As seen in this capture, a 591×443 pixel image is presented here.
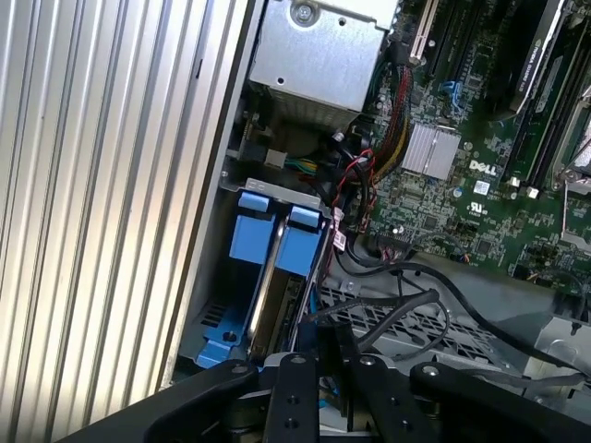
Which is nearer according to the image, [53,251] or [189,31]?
[189,31]

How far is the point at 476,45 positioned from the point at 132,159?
1.130 feet

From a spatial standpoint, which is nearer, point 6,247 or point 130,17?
point 130,17

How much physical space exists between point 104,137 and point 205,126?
10.3cm

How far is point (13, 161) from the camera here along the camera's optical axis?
0.367m

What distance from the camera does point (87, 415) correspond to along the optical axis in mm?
415

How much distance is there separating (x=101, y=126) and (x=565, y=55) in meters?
0.431

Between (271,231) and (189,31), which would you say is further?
(189,31)

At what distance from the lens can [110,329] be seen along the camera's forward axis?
0.397m

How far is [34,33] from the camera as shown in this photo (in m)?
0.347

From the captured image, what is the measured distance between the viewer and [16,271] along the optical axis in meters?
0.385

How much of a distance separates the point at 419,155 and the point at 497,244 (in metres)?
0.118

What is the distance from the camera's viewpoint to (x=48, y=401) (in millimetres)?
407

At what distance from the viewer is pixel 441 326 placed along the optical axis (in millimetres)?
347

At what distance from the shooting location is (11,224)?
378 mm

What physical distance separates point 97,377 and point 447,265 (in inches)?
16.00

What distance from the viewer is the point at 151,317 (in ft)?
1.296

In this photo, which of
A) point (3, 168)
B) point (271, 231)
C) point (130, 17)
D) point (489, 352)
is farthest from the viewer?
point (3, 168)

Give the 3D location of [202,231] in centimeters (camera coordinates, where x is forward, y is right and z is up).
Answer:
(20.2, -5.3, -0.4)

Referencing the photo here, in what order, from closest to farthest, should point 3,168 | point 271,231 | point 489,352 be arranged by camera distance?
point 271,231
point 489,352
point 3,168

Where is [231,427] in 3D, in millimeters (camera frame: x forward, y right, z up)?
(93, -17, -53)

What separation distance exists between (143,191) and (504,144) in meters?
0.357

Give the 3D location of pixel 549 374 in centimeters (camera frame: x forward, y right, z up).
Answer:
(27.5, 19.4, -11.6)
